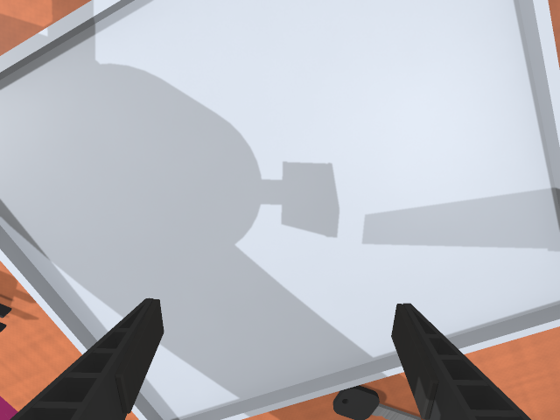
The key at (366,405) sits 22 centimeters from the camera.
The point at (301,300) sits 19 centimeters from the camera.
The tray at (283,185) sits 16 centimeters from the camera.
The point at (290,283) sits 19 centimeters from the camera.
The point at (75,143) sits 16 centimeters from the camera.
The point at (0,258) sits 18 centimeters from the camera.
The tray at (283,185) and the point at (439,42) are 8 centimeters apart.
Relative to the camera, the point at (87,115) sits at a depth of 16 centimeters.
